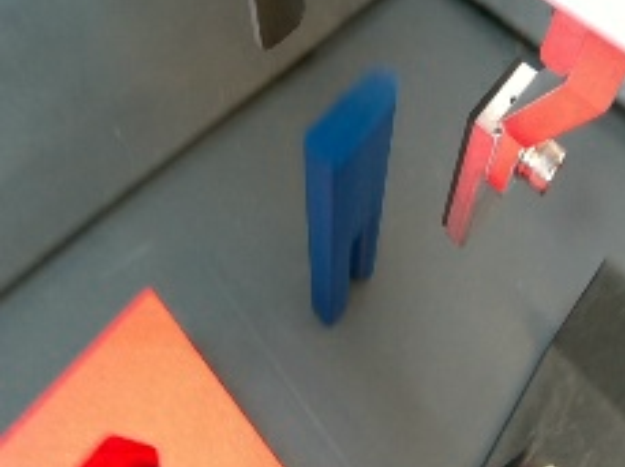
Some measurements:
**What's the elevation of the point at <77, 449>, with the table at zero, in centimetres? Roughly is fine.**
5 cm

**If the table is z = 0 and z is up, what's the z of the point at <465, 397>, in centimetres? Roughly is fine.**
0 cm

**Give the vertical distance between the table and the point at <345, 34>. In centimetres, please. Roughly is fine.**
0 cm

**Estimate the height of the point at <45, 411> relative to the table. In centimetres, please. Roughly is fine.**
5 cm

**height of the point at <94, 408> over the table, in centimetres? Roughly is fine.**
5 cm

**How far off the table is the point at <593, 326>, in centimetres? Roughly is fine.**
2 cm

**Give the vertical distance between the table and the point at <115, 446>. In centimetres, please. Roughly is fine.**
4 cm

